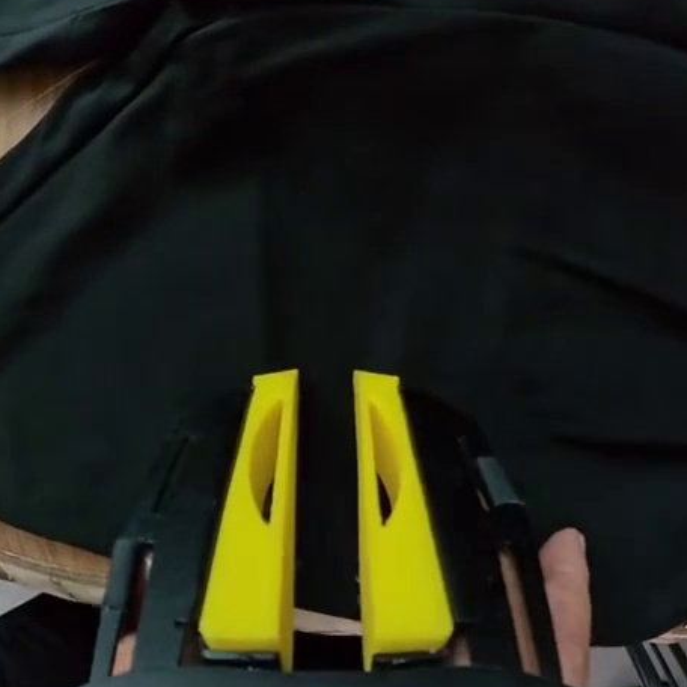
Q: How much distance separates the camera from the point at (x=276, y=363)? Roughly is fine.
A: 18 centimetres from the camera.
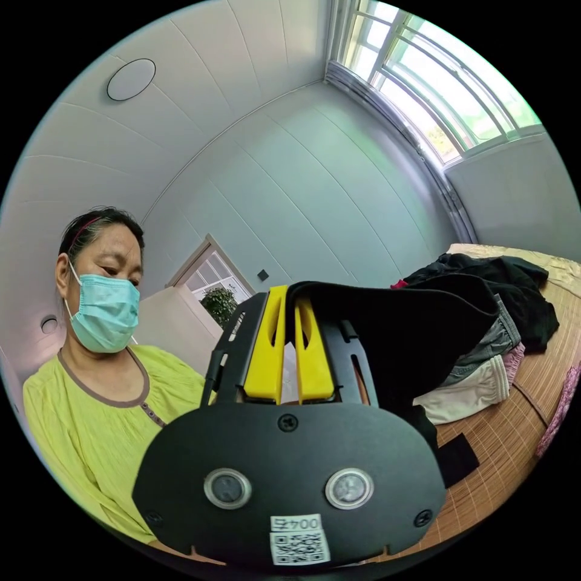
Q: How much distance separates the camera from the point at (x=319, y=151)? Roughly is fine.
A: 215 centimetres from the camera.
